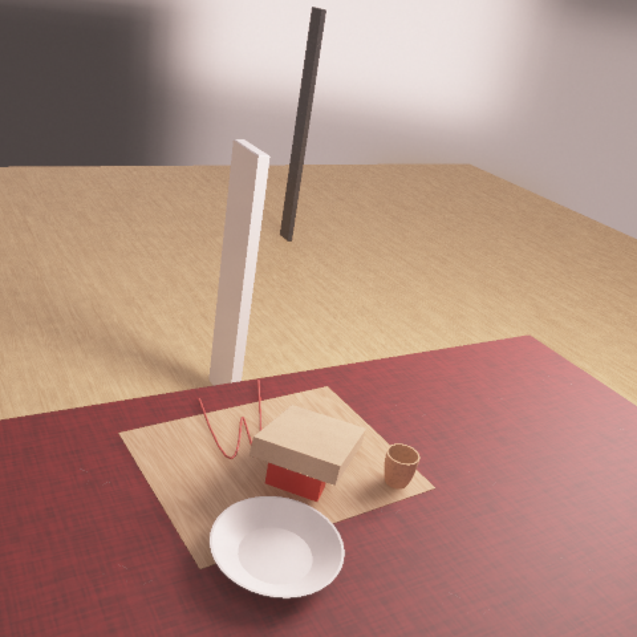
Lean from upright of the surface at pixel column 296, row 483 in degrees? Approximately 0°.
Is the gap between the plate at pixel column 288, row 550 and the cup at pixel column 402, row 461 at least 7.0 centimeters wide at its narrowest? Yes.
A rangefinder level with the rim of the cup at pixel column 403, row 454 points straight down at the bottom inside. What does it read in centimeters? Approximately 4.6 centimeters.
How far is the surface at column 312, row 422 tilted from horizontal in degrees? Approximately 17°.
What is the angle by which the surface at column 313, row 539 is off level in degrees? Approximately 28°.
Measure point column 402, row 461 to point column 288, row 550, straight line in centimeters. Approximately 23.7 centimeters.
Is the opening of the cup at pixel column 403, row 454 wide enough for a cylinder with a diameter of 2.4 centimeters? Yes.
